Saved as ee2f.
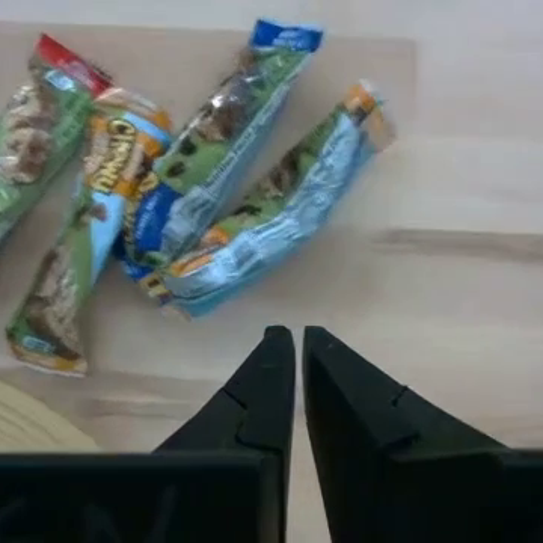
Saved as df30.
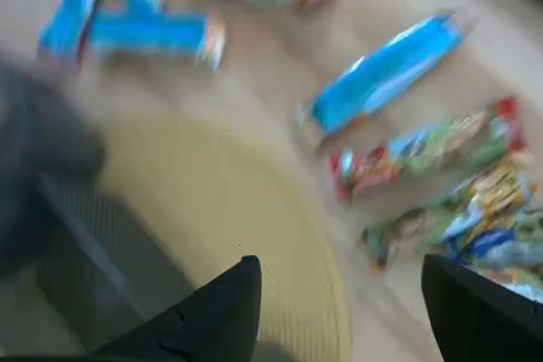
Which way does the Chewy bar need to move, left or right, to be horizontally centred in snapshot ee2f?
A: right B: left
A
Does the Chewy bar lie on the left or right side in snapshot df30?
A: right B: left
A
